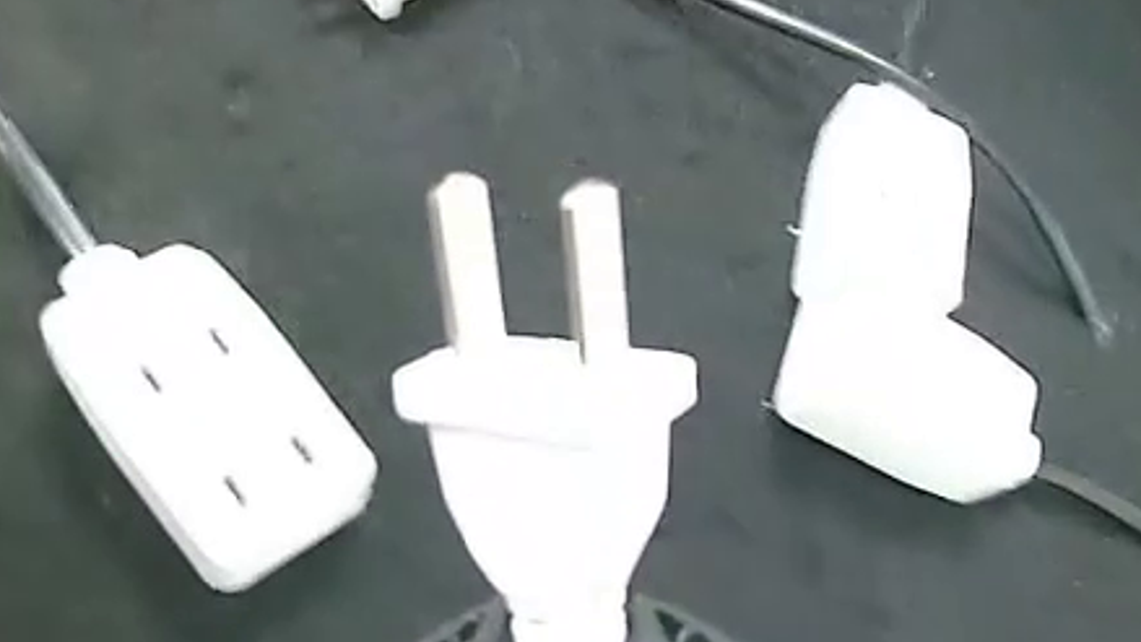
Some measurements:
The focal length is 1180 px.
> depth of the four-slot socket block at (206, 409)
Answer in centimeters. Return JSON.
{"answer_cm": 18.3}
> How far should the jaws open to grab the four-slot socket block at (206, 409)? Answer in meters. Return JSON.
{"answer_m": 0.032}
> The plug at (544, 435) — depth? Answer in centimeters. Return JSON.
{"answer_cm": 10.8}
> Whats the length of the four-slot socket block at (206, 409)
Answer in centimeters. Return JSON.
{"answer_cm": 5.9}
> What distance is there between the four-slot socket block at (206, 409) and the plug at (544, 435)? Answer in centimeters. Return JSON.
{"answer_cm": 9.7}
